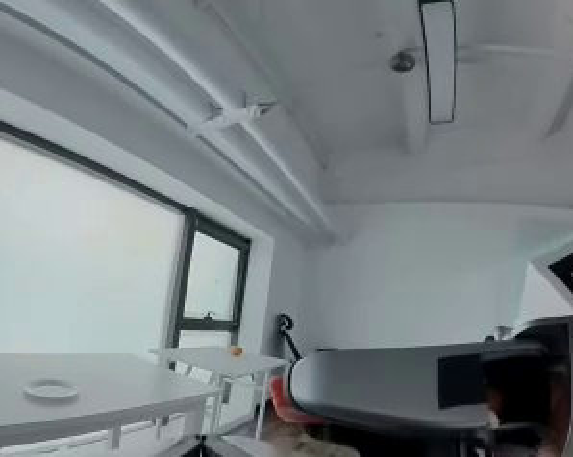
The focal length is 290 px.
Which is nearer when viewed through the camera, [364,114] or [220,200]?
[220,200]

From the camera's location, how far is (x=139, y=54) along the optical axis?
36.88 inches

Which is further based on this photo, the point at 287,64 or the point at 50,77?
the point at 287,64

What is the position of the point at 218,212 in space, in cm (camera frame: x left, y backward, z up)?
(43.0, -184.9, 11.3)

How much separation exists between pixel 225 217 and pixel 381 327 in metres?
1.762

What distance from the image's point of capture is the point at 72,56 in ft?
2.768

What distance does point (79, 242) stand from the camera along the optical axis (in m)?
1.104

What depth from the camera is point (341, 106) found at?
249.3 centimetres

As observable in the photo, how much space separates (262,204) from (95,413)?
187.3 centimetres

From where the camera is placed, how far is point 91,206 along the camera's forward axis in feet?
3.838

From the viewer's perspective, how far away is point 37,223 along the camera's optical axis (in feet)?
3.038

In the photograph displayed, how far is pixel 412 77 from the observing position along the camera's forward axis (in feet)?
6.485

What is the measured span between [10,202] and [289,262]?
2.149 m

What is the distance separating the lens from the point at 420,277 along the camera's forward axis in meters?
2.663

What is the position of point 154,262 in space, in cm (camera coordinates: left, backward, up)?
(73.9, -152.3, -17.5)

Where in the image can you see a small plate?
(50, 392)

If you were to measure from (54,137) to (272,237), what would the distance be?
65.78 inches
